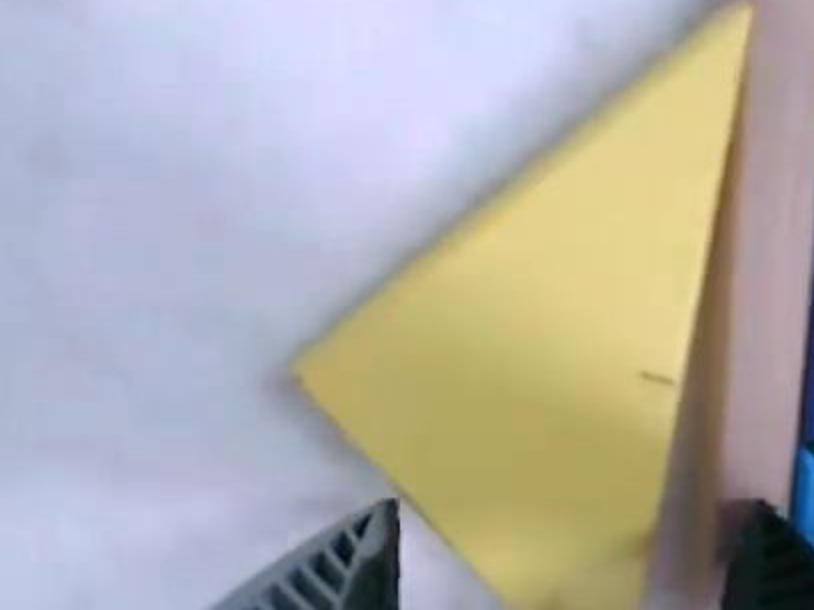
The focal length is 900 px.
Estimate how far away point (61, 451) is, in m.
0.123
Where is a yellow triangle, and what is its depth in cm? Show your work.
Pixel: (509, 379)
Endpoints: (383, 290), (687, 349)
Size in pixels = sqrt((687 - 383)**2 + (349 - 290)**2) = 310 px
Actual size ~ 4.0 cm
Distance = focal length * actual size / size in pixels = 900 * 4.0 / 310 = 11.6 cm
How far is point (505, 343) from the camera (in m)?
0.116
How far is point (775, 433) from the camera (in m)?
0.121
